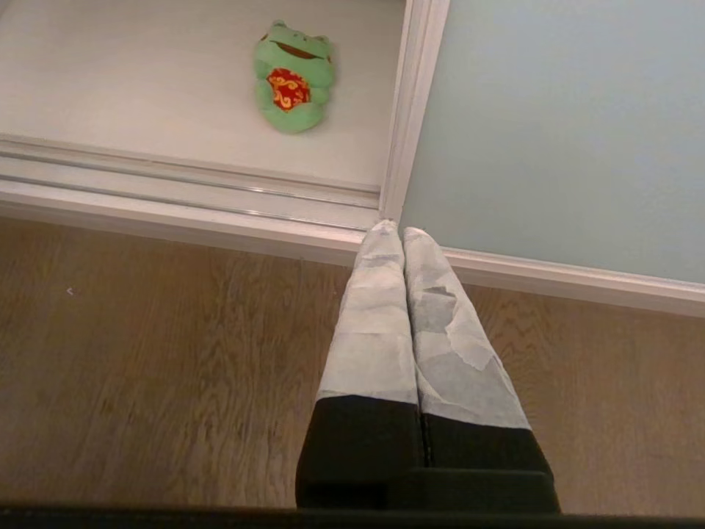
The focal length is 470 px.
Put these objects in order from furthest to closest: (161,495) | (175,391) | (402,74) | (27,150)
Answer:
(27,150), (175,391), (161,495), (402,74)

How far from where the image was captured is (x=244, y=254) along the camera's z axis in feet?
2.48

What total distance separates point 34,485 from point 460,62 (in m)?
0.71

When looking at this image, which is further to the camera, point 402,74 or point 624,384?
point 624,384

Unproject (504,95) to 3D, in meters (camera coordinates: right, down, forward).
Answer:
(0.133, -0.148, 0.416)

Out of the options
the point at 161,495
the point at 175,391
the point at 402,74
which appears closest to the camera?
the point at 402,74

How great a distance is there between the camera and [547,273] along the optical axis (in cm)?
68.7

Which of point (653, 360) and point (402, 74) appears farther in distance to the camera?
point (653, 360)

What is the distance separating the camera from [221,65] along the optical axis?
0.81 metres

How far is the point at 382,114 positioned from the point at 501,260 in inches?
11.86

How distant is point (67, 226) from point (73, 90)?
0.734 feet

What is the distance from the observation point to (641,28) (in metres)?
0.35

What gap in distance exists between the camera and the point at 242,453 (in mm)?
638

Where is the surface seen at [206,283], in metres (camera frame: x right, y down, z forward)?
(-0.225, 0.029, 0.733)

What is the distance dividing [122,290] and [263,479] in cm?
35.2

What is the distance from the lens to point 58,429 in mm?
641

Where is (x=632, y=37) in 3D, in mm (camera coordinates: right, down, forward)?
(209, -169, 352)

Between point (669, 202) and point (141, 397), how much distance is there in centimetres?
70.9

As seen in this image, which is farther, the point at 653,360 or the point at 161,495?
the point at 653,360

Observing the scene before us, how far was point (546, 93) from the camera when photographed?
409 mm

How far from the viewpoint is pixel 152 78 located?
0.79 m

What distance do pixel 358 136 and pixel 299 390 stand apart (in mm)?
400

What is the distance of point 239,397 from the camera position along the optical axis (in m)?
0.67
